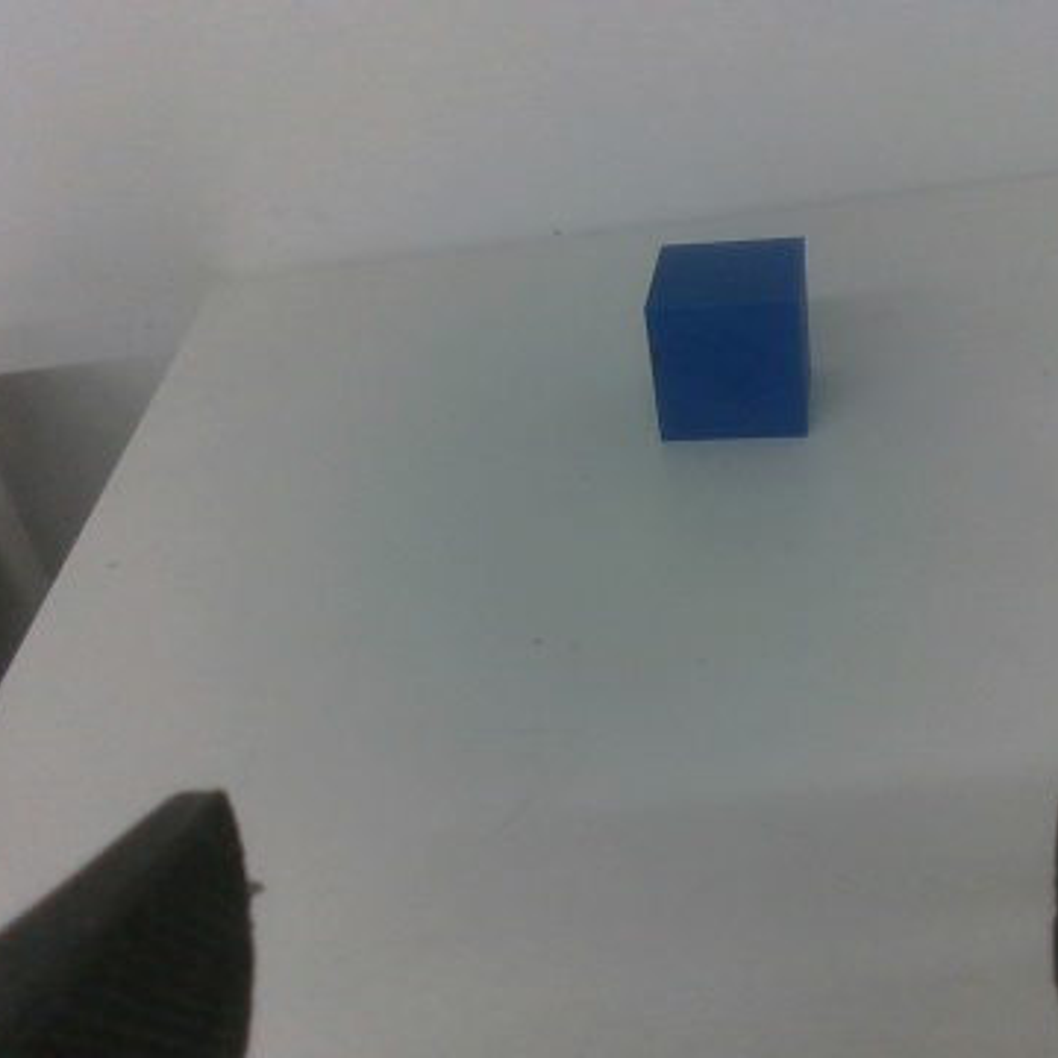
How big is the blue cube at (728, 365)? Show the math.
True size ≈ 6.6 cm
Opposite edges: (723, 241), (731, 440)
Size in the image = √((731 − 723)² + (440 − 241)²) = 199 px
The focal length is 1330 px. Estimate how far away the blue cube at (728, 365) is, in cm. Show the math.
Distance = focal length × true size ÷ size in the image = 1330 × 6.6 ÷ 199 = 44.1 cm
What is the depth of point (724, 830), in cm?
30.0
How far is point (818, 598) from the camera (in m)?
0.365
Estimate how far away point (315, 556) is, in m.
0.412
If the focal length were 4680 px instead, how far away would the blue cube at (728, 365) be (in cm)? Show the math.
Distance = focal length × true size ÷ size in the image = 4680 × 6.6 ÷ 199 = 155.2 cm
